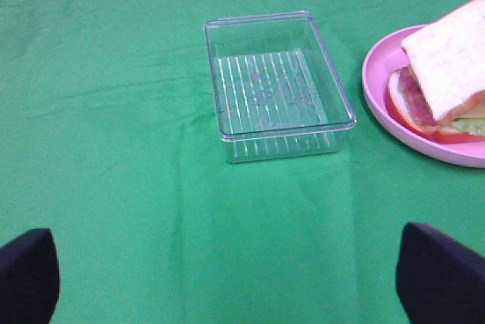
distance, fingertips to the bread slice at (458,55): 0.406 m
